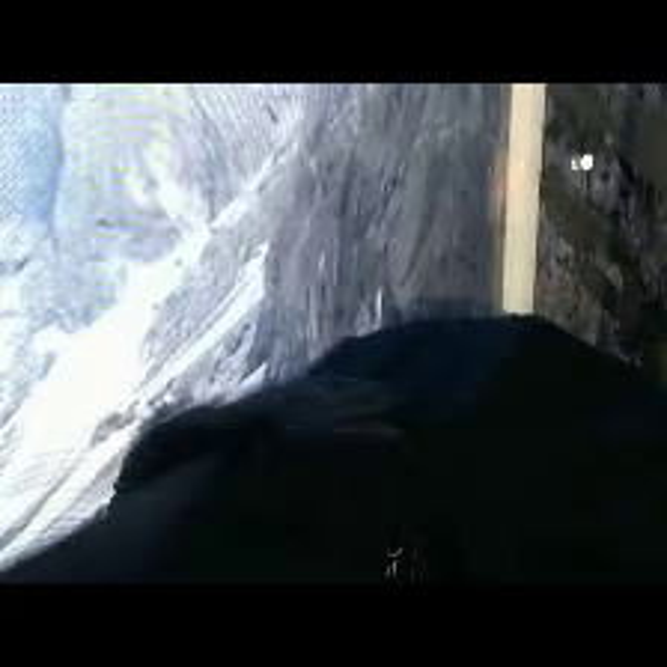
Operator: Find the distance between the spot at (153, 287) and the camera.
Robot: about 8.7in
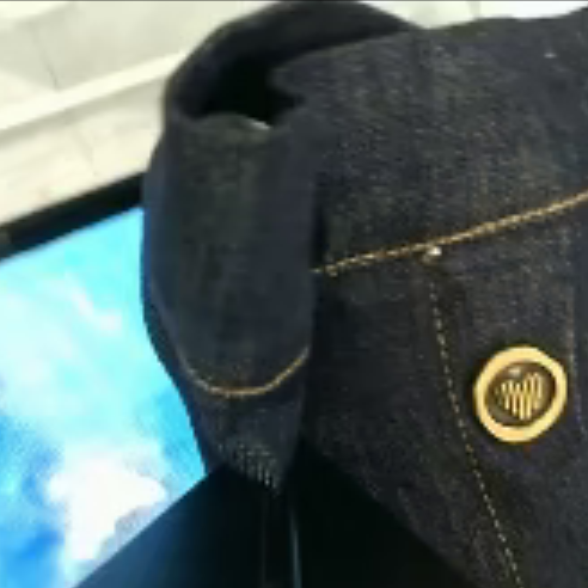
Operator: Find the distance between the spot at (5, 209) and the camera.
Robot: about 7.0in
